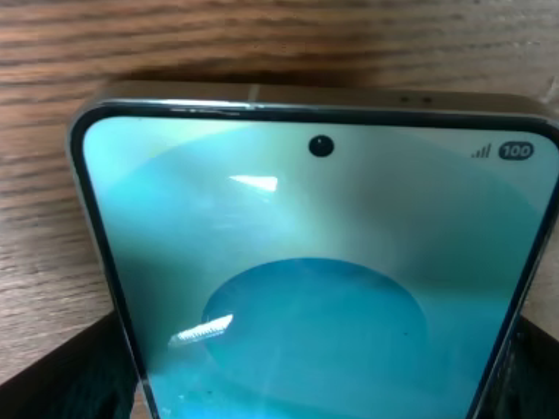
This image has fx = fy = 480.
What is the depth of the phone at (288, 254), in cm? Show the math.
Physical size ≈ 6.7 cm
Edge pixels: (99, 254), (539, 254)
Size in the image = 539 - 99 = 440 px
Depth = focal length × physical size / size in the image = 480 × 6.7 / 440 = 7.3 cm
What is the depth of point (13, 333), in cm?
9.1
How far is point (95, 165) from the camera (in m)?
0.064
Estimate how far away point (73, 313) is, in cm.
9.3
